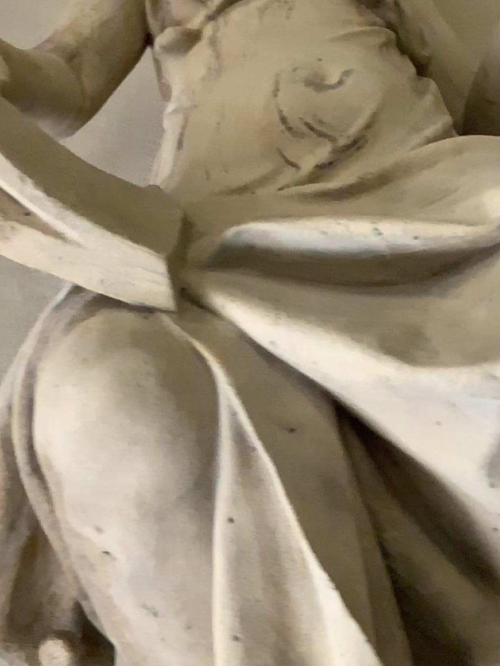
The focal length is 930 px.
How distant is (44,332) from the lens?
119 centimetres

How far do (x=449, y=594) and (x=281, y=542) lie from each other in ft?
0.69

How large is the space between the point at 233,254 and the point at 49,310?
0.26 meters

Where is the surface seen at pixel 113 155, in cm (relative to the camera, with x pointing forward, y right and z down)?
(257, -38, -50)

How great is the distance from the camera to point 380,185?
1.45 meters

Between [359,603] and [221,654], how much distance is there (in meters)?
0.16

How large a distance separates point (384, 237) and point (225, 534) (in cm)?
42

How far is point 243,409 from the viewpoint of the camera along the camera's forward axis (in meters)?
1.08

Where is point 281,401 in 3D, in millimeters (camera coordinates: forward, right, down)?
(1101, 37, 80)

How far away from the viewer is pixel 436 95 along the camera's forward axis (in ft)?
6.20

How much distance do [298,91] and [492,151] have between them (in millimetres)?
446

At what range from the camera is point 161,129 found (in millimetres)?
2440

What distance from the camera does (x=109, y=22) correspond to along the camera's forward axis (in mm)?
2041

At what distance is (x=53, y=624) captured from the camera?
146 cm

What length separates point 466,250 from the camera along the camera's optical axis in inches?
45.9

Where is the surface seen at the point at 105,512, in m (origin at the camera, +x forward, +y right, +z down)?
(1.06, -0.16, 0.20)

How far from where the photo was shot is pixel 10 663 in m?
1.48
